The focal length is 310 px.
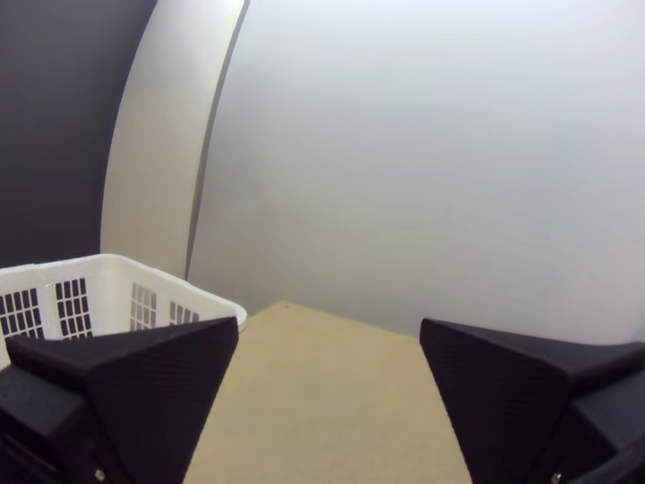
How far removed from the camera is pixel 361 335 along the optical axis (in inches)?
19.23

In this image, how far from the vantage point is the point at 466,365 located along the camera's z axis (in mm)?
75

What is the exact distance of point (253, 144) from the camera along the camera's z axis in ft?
2.481

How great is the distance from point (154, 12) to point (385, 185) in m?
1.234

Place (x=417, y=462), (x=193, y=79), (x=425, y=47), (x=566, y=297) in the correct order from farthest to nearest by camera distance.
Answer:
(x=193, y=79) → (x=425, y=47) → (x=566, y=297) → (x=417, y=462)

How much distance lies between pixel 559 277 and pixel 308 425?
623mm

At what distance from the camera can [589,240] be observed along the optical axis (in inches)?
20.12

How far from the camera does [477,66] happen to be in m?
0.565

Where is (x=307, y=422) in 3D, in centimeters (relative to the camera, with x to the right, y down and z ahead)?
(-1.5, 17.3, 26.1)

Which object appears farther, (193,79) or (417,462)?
(193,79)

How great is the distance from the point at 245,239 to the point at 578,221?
2.682ft

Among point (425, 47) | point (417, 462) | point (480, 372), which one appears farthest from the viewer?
point (425, 47)

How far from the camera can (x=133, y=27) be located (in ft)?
2.980

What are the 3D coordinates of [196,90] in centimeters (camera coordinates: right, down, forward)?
(-39.0, -47.1, 81.8)

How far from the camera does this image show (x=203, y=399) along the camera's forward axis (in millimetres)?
79

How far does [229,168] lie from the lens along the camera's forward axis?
783 millimetres

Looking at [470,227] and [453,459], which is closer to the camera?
[453,459]

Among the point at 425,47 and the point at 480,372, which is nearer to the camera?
the point at 480,372

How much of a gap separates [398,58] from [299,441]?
2.462 ft

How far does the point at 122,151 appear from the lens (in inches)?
37.41

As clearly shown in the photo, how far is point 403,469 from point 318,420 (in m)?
0.097

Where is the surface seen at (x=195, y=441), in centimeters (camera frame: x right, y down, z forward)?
(-3.8, 5.9, 7.2)

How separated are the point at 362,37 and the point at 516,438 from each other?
2.678 feet
